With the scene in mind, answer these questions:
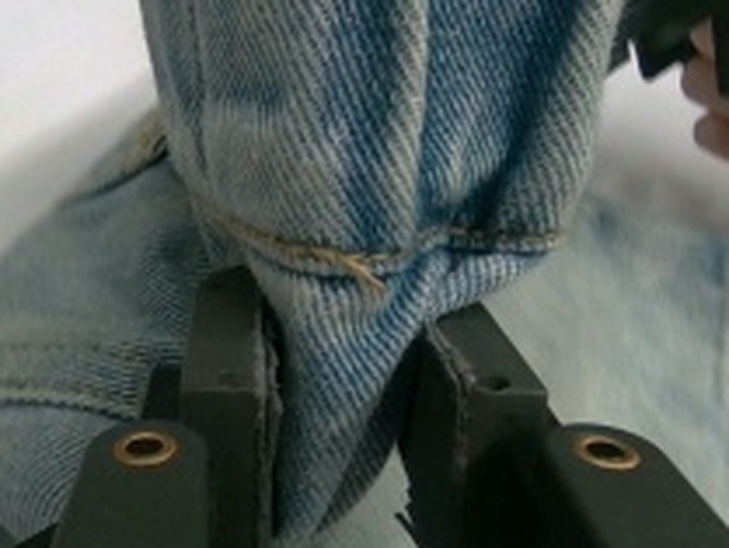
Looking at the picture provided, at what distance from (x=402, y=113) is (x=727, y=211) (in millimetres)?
274

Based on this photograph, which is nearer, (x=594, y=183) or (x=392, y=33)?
(x=392, y=33)

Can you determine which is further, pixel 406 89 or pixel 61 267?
pixel 61 267

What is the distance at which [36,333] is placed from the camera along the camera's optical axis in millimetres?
142

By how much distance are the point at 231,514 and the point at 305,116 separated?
42mm

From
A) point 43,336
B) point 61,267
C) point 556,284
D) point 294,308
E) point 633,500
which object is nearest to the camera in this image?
point 633,500

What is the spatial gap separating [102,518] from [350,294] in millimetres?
39

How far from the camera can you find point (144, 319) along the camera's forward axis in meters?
0.137

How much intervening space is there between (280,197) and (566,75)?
34mm

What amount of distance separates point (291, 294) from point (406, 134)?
0.072 ft

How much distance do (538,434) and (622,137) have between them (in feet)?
0.916

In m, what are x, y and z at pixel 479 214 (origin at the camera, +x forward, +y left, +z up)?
(0.094, -0.014, 0.007)

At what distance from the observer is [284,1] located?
2.94 inches

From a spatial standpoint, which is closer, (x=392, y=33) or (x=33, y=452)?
(x=392, y=33)

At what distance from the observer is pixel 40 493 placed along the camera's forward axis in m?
0.104

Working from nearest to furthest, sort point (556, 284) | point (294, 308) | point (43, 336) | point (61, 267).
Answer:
point (294, 308) < point (43, 336) < point (61, 267) < point (556, 284)

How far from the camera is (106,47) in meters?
0.257

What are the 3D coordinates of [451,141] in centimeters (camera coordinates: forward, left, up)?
(8.8, -0.9, 1.5)

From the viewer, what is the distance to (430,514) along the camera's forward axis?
0.086 metres

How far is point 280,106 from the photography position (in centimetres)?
7.9

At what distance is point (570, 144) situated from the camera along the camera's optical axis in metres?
0.090

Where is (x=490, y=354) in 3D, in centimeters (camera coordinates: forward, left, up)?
(8.5, -1.3, -0.9)

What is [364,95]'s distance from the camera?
0.079m
